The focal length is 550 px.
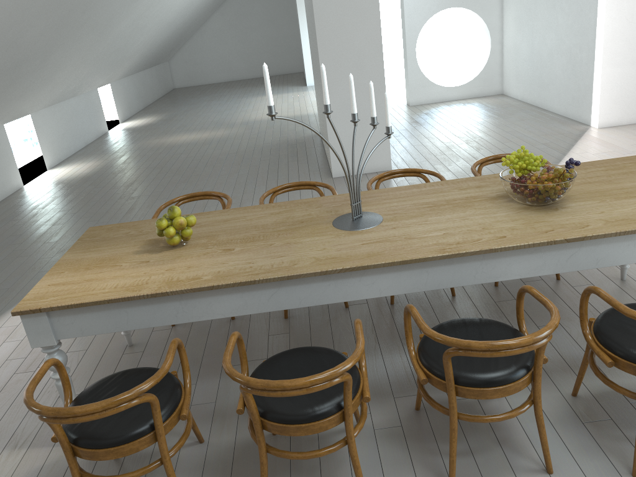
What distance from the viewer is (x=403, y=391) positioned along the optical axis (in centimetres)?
279

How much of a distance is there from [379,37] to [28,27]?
358 cm

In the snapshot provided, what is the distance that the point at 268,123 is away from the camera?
10.3 m

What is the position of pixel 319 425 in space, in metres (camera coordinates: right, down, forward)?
(0.01, 0.74, 2.01)

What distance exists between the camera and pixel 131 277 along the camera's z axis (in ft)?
8.34

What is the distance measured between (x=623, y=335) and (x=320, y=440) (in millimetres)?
1372

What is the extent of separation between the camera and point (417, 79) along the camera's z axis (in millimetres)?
10078

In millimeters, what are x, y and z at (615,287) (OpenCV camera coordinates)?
(1870, 415, 3465)

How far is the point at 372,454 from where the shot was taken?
2425 millimetres

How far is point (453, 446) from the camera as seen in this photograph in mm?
2147

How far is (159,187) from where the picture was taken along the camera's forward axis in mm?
7021

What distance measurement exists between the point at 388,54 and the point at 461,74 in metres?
1.87

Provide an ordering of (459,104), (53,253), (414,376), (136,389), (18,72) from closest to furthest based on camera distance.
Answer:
(136,389), (414,376), (53,253), (18,72), (459,104)

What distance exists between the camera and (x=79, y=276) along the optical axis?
2.63 m

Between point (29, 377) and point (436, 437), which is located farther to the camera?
point (29, 377)

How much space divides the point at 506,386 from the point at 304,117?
889 centimetres

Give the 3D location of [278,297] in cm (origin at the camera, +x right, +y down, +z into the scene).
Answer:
(-18, 33, 245)

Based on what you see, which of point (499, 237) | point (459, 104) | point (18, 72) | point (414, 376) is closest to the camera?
point (499, 237)

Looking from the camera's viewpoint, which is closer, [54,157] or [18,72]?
[18,72]

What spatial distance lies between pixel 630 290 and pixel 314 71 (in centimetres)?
549

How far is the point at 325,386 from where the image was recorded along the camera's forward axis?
1.82m

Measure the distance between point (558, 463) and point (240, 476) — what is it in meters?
1.33
